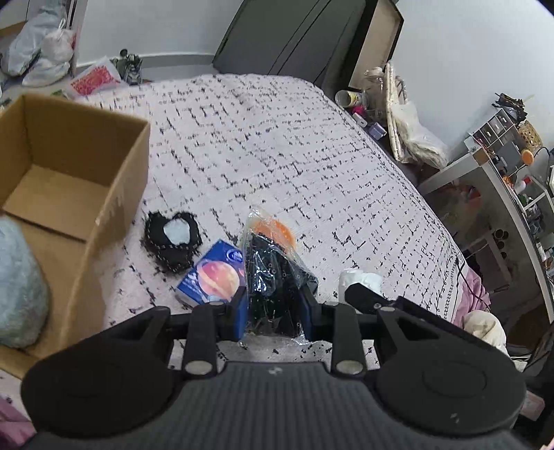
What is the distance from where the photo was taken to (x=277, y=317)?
0.453ft

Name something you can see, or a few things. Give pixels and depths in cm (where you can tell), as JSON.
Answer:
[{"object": "blue box", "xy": [211, 277], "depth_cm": 21.5}, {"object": "patterned bedspread", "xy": [277, 145], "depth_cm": 39.3}, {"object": "clear plastic bag", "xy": [274, 267]}, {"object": "open cardboard box", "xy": [114, 194], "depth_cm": 13.7}, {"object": "dark cabinet", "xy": [294, 38], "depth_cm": 104.7}]

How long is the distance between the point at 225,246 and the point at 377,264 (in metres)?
0.222

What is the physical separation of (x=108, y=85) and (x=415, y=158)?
1.184 metres

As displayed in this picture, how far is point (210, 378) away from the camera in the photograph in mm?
56

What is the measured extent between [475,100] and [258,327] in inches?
44.33

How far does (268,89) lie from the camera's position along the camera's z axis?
0.483 meters

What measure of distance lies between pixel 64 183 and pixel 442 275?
2.049 ft

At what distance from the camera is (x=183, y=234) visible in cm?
23.2

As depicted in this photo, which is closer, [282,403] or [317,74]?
[282,403]

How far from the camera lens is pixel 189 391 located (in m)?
0.050

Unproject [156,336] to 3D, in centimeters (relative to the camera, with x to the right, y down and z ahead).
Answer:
(-3.8, 3.4, 7.2)

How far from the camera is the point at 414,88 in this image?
2.754 ft

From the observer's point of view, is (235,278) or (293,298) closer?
(293,298)

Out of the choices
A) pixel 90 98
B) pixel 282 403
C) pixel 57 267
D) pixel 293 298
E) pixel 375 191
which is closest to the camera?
pixel 282 403

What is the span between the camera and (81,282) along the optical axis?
0.101 meters

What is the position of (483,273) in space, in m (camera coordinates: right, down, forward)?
(0.973, 0.201, 0.895)

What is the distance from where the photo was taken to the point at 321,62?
1.040 meters
